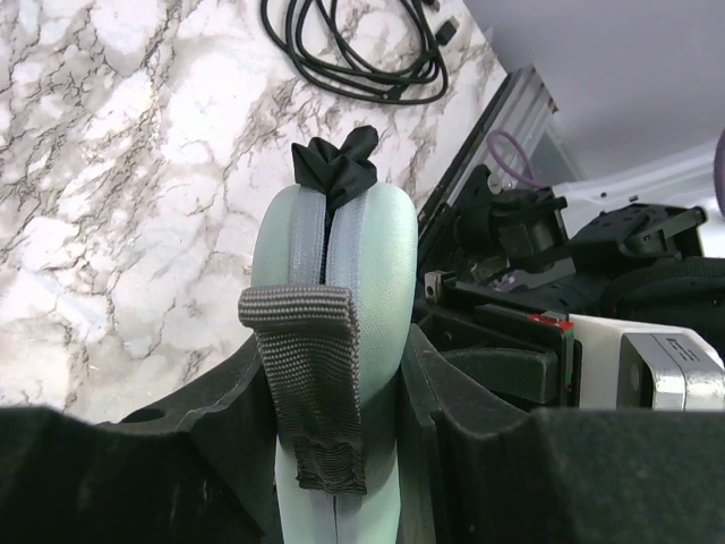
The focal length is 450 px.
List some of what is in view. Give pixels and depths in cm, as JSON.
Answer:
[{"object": "umbrella", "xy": [333, 168], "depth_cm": 11.2}]

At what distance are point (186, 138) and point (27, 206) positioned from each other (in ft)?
0.432

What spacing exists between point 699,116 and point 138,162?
72.3 cm

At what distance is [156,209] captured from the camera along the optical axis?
1.218 ft

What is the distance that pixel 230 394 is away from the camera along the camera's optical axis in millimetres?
84

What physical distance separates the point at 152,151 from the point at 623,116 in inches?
26.34

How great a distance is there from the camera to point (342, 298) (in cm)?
8.2

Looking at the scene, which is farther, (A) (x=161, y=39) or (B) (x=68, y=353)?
(A) (x=161, y=39)

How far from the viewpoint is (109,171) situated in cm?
35.1

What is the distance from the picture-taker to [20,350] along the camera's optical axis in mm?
316

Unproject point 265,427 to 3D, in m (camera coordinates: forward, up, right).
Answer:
(0.099, -0.034, -0.022)

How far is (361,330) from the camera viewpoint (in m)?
0.096

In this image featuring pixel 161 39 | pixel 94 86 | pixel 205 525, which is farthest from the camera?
pixel 161 39

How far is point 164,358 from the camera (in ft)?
1.224

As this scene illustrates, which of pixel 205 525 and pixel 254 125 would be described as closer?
pixel 205 525

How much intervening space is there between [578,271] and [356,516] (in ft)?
0.835

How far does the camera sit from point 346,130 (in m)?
0.487

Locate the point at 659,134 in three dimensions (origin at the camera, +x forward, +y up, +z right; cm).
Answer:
(67.3, 21.9, 45.1)
